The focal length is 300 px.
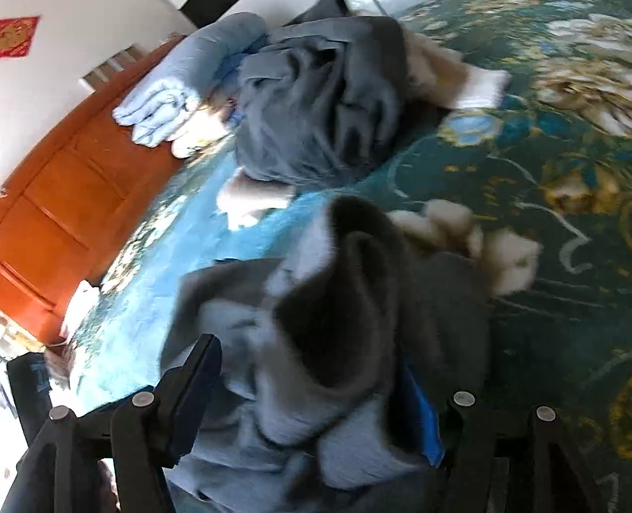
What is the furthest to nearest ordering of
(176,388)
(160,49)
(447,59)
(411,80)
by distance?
(160,49) > (447,59) > (411,80) > (176,388)

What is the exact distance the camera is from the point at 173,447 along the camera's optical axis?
0.059 metres

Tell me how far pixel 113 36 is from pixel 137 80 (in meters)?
0.516

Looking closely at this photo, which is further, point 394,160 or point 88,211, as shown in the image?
point 88,211

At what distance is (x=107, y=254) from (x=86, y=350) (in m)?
0.520

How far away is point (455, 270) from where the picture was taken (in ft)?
0.536

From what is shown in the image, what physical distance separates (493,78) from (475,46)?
19.1 cm

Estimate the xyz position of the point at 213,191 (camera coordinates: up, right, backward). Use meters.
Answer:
(0.158, -0.246, -0.690)

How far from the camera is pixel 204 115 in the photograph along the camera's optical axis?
3.348ft

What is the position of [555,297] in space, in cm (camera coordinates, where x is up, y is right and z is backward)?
(-2.2, 13.1, -12.7)

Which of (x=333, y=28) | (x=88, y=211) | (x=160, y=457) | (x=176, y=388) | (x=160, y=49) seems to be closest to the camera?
(x=160, y=457)

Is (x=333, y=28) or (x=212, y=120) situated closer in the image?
(x=333, y=28)

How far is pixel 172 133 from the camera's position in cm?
109.8

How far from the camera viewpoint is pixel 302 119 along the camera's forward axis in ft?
0.833

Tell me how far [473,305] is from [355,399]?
9.4 centimetres

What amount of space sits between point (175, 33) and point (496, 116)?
82.51 inches

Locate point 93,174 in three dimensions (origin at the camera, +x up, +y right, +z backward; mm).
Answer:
(342, -906, -963)

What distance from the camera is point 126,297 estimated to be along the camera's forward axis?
62.8 centimetres

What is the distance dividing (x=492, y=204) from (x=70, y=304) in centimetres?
124.5

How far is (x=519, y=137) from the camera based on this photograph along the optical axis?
8.21 inches

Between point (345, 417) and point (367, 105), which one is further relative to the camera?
point (367, 105)

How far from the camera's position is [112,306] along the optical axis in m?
0.672

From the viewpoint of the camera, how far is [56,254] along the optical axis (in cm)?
83.1
